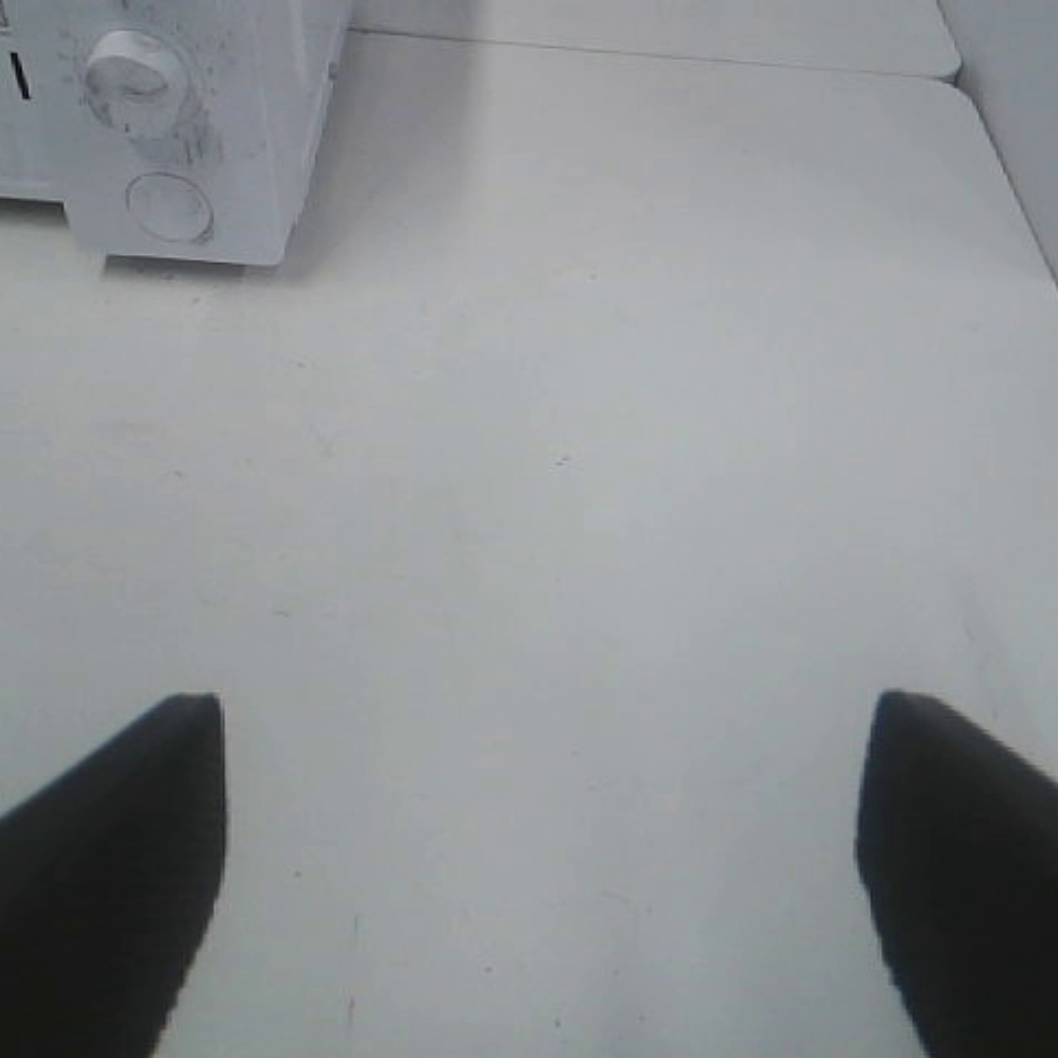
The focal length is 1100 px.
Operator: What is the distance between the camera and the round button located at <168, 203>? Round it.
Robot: 0.48 metres
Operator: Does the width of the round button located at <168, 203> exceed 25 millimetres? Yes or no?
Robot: Yes
